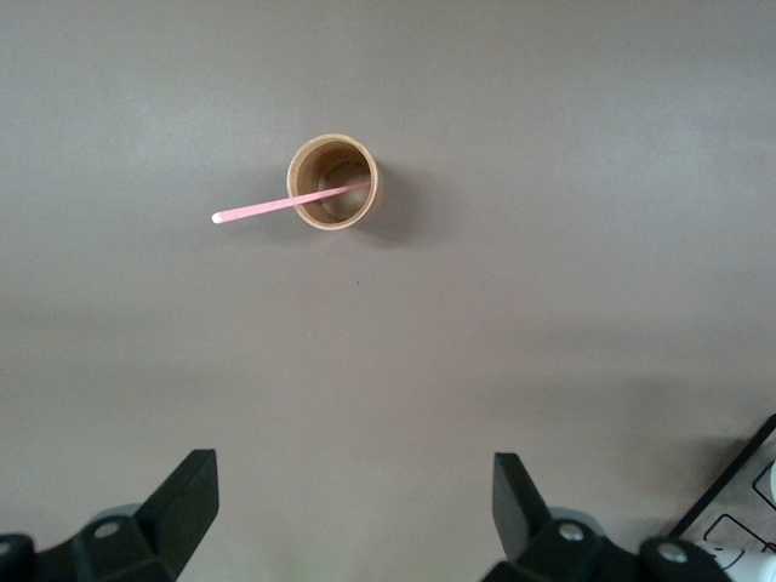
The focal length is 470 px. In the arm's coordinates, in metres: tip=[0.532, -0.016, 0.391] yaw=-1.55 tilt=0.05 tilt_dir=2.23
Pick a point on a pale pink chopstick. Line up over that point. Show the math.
Pale pink chopstick: pixel (222, 217)
Going straight down, the gripper lands at: (392, 295)
Error right in the picture ≈ -0.117 m
Error up in the picture ≈ 0.088 m
Picture right, in the arm's axes = (cos(yaw), sin(yaw)) = (cos(-1.55), sin(-1.55)) = (0.021, -1.000)
Picture up, in the arm's axes = (-sin(yaw), cos(yaw)) = (1.000, 0.021)
Move = error right × picture right + error up × picture up = -0.117 × (0.021, -1.000) + 0.088 × (1.000, 0.021) = (0.086, 0.119) m
New position = tip + move = (0.532, -0.016) + (0.086, 0.119) = (0.618, 0.103) m
Distance to move = √(0.086² + 0.119²) = 0.147 m
Already lined up (within 0.02 m)? 0.147 ≥ 0.02, so no
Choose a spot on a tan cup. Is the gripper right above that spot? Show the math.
Tan cup: pixel (332, 160)
Going straight down, the gripper lands at: (392, 295)
Error right in the picture ≈ -0.059 m
Error up in the picture ≈ 0.147 m
Picture right, in the arm's axes = (cos(yaw), sin(yaw)) = (cos(-1.55), sin(-1.55)) = (0.021, -1.000)
Picture up, in the arm's axes = (-sin(yaw), cos(yaw)) = (1.000, 0.021)
Move = error right × picture right + error up × picture up = -0.059 × (0.021, -1.000) + 0.147 × (1.000, 0.021) = (0.146, 0.062) m
New position = tip + move = (0.532, -0.016) + (0.146, 0.062) = (0.678, 0.046) m
Distance to move = √(0.146² + 0.062²) = 0.159 m
Lined up (within 0.02 m)? 0.159 ≥ 0.02, so no
